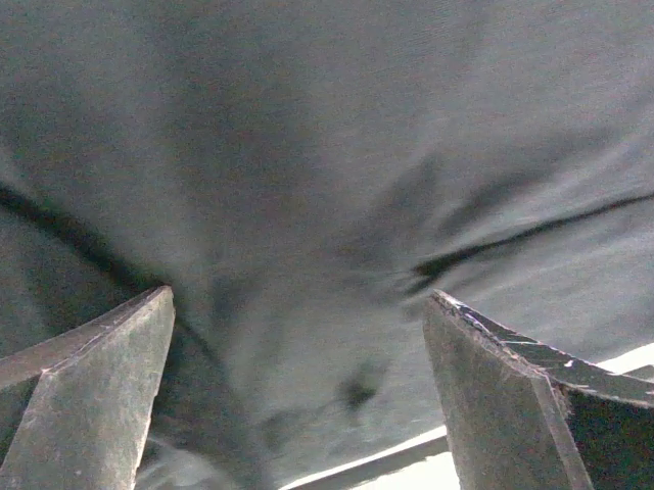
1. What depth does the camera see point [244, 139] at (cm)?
13.7
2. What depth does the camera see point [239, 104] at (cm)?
13.1
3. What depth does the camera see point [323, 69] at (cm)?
13.7
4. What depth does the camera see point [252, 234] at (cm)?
15.3
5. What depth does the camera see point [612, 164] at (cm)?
21.6
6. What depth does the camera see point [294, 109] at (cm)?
13.9
